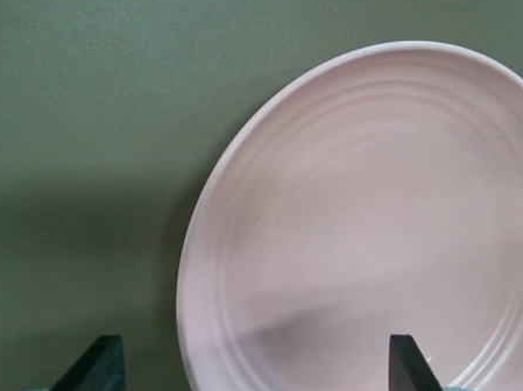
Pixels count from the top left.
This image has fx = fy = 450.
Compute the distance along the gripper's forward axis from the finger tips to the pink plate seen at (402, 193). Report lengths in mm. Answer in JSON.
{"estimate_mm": 49}
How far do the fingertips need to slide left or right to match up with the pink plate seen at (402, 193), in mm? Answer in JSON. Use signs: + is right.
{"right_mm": 64}
